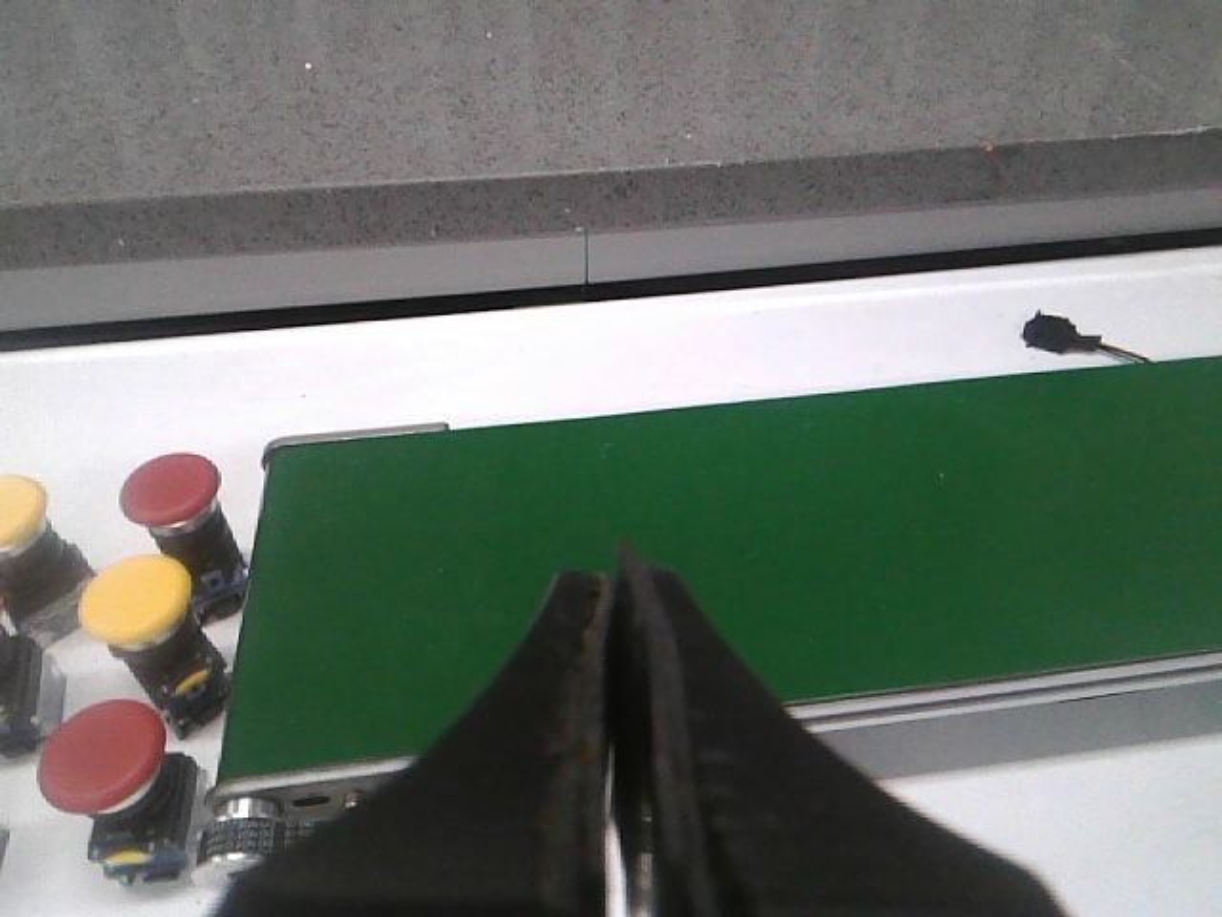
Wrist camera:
A card covers exactly one half of the image, right or left. Which half must it be if the yellow button near [138, 600] is hidden?
Answer:
left
If the yellow button near [138, 600] were shoved to the right across the picture, would it head toward the middle or the edge?
Answer:
the middle
